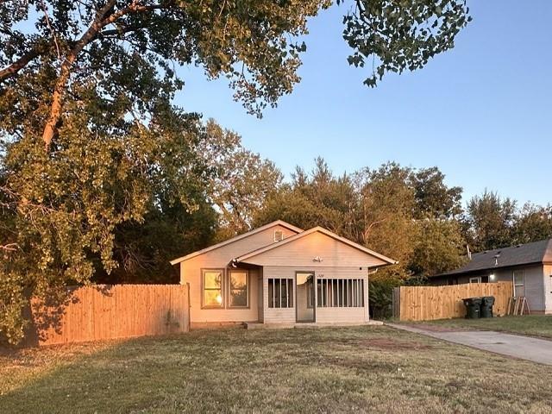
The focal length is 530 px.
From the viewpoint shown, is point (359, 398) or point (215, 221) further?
point (215, 221)

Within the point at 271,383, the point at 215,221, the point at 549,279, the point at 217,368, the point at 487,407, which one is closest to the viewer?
the point at 487,407

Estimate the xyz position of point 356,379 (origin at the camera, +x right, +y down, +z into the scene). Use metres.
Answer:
(1.24, 2.66, 8.22)

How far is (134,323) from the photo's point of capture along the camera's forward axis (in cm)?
1762

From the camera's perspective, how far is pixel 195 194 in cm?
1245

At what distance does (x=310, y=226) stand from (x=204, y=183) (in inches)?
713

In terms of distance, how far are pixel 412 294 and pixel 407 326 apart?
3.92 meters

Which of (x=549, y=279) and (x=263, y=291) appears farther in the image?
(x=549, y=279)

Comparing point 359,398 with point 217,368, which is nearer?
point 359,398

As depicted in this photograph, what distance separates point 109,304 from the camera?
56.5ft

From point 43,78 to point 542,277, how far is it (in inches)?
908

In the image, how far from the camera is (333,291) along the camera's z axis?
21578mm

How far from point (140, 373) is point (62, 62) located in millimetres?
6956

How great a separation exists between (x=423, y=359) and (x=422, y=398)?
3793 mm

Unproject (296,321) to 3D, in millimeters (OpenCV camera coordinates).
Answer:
(804, 4533, 21125)

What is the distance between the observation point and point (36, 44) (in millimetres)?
12398

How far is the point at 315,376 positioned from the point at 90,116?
6.87m

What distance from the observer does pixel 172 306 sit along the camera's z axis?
18.8m

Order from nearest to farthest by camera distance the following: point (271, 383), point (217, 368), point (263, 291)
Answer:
point (271, 383), point (217, 368), point (263, 291)

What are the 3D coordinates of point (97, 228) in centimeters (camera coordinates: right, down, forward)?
(-374, 44, 1114)

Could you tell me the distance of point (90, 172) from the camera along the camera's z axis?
10195 millimetres

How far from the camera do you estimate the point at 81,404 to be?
6859 millimetres

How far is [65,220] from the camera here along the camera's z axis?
10320 millimetres
